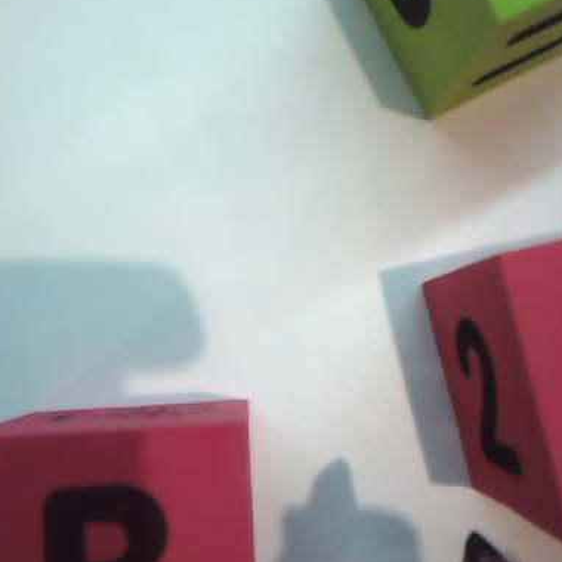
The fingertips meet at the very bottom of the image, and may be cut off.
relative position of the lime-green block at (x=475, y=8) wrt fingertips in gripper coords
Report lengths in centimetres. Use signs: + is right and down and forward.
(4.7, -6.4, 6.6)

